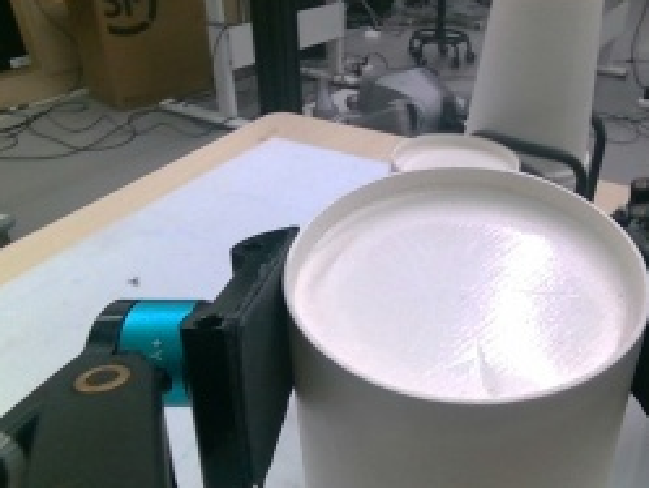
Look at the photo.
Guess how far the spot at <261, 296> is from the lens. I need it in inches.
3.3 inches

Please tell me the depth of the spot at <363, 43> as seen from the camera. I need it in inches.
133.6 inches

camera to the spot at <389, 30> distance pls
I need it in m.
3.684 meters

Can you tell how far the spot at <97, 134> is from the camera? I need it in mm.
2324 millimeters

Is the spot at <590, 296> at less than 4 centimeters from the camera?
no

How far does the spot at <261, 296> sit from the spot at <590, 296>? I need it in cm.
5.0 centimeters

